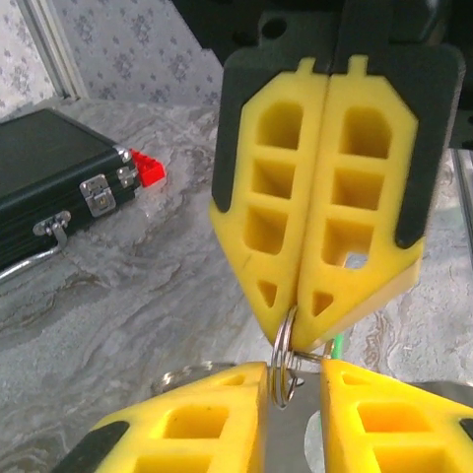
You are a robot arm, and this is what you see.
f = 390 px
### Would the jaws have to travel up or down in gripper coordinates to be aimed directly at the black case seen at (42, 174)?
down

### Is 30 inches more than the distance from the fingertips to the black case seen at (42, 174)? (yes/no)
yes

